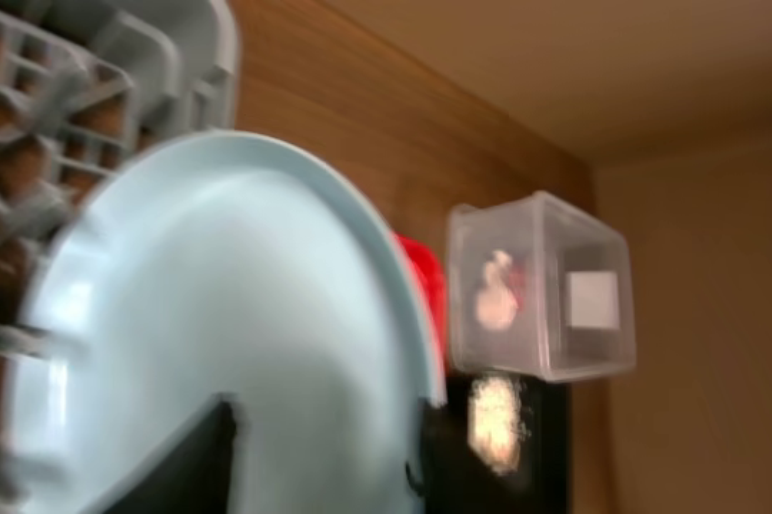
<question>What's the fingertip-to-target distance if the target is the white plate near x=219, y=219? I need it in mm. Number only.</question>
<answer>117</answer>
